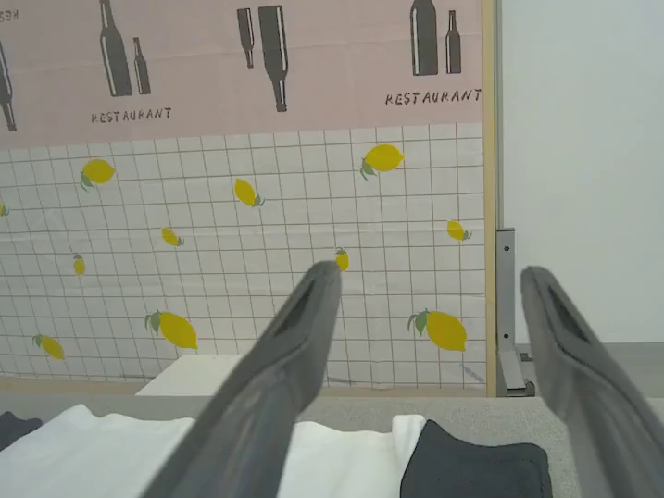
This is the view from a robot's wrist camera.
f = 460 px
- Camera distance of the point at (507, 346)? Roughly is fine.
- Close to 41 inches.
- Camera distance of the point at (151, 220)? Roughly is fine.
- Close to 41 inches.
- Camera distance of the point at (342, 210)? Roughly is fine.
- Close to 36 inches.
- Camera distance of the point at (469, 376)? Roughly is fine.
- Close to 37 inches.
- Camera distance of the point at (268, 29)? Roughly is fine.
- Close to 34 inches.
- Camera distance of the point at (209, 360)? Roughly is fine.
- Close to 43 inches.
